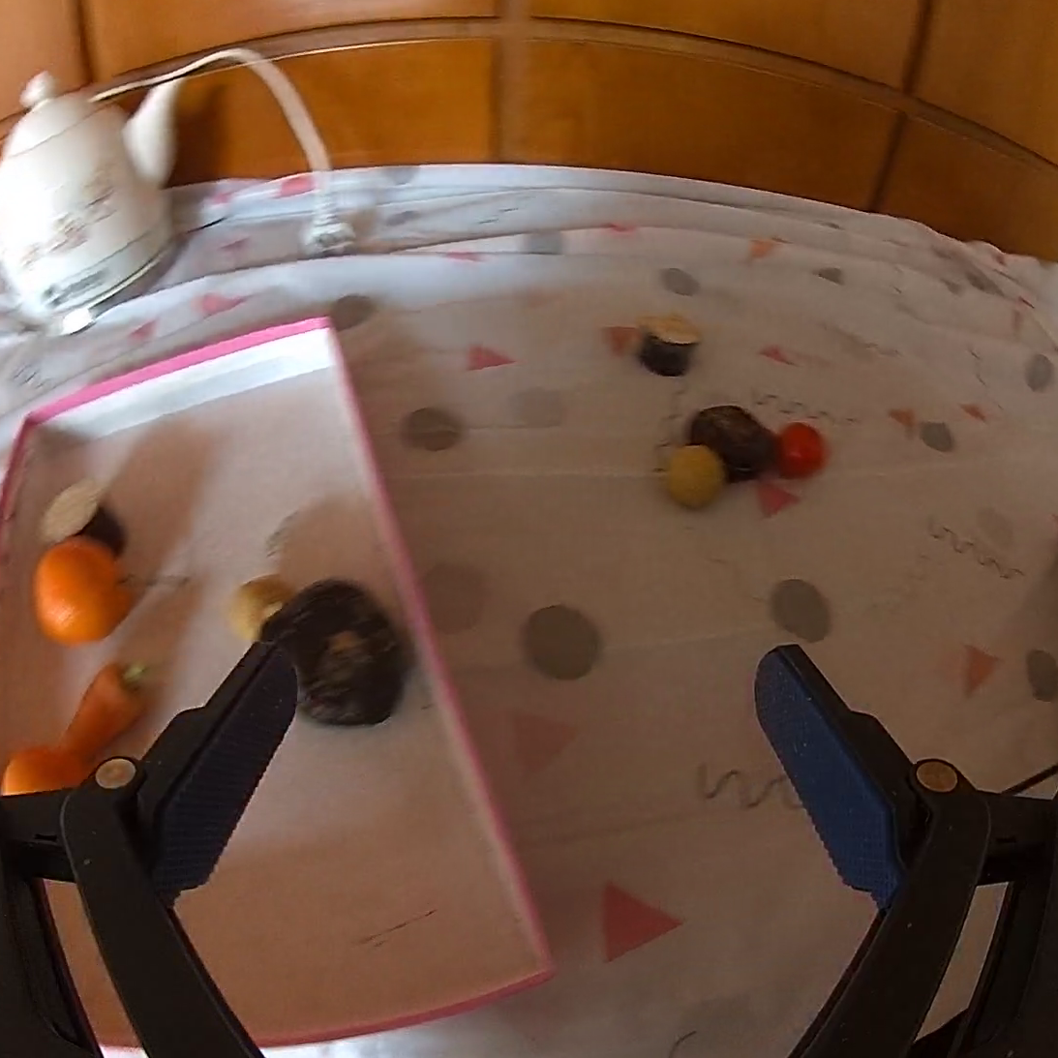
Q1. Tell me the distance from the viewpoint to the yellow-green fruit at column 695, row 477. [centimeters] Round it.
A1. 25 cm

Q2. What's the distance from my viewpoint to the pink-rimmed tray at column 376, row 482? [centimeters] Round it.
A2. 22 cm

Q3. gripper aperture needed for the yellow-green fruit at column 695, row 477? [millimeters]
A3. 28 mm

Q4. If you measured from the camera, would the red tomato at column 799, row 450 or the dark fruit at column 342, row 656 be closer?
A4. The dark fruit

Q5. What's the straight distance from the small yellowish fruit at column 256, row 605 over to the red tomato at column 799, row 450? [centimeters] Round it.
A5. 25 cm

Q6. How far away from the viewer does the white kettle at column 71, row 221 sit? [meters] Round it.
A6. 0.30 m

